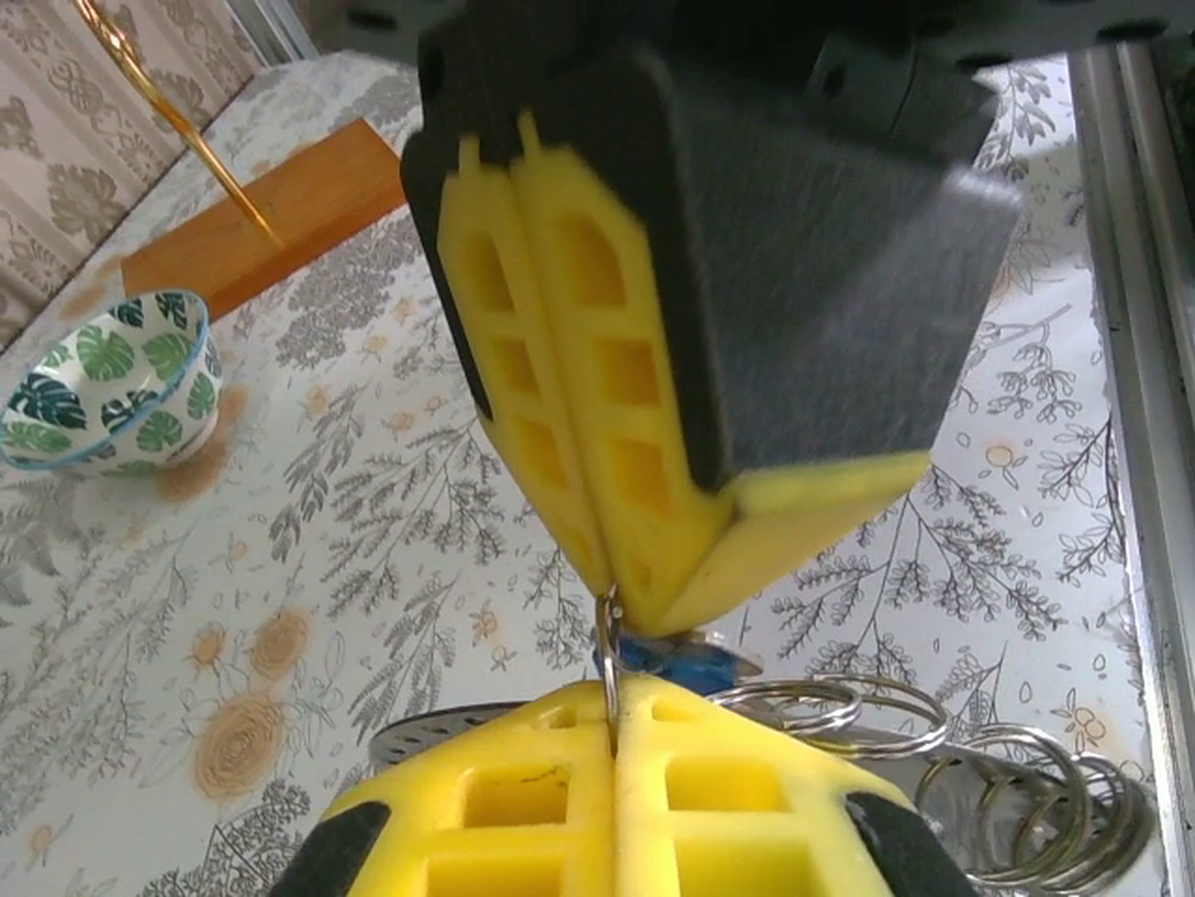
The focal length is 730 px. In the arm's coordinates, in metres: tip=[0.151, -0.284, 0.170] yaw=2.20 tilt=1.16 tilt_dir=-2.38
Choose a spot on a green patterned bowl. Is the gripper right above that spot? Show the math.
Green patterned bowl: pixel (118, 400)
Where the gripper would land: (776, 893)
Error right in the picture ≈ -0.339 m
Error up in the picture ≈ 0.262 m
Picture right, in the arm's axes = (cos(yaw), sin(yaw)) = (cos(2.20), sin(2.20)) = (-0.589, 0.808)
Picture up, in the arm's axes = (-sin(yaw), cos(yaw)) = (-0.808, -0.589)
Move = error right × picture right + error up × picture up = -0.339 × (-0.589, 0.808) + 0.262 × (-0.808, -0.589) = (-0.012, -0.428) m
New position = tip + move = (0.151, -0.284) + (-0.012, -0.428) = (0.139, -0.712) m
Length of the move = √((-0.012)² + (-0.428)²) = 0.428 m
Lined up (within 0.02 m)? 0.428 ≥ 0.02, so no
